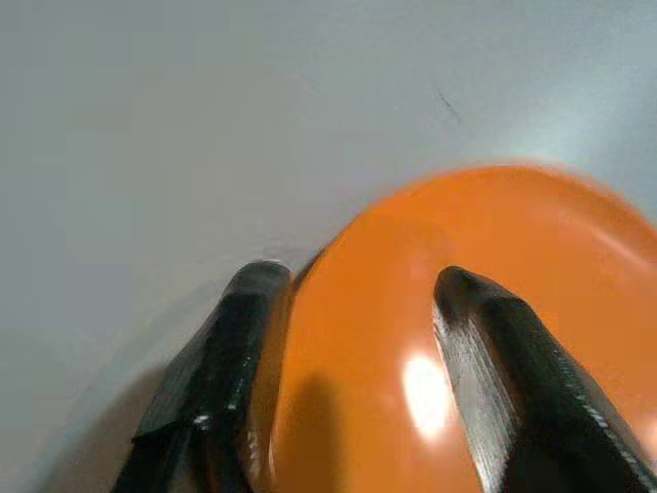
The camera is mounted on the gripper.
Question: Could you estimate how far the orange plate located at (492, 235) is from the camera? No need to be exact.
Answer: approx. 179 mm

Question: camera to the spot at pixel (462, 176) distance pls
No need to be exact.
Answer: approx. 190 mm

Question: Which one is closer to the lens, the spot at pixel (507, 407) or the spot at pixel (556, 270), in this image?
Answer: the spot at pixel (507, 407)

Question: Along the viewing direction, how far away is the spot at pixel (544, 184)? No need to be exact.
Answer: approx. 194 mm

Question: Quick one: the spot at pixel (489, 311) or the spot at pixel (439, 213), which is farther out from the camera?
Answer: the spot at pixel (439, 213)

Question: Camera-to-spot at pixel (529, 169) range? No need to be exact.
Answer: approx. 199 mm

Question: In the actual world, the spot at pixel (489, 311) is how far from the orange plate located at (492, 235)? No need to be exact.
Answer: approx. 111 mm

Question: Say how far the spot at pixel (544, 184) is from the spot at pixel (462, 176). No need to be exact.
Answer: approx. 40 mm

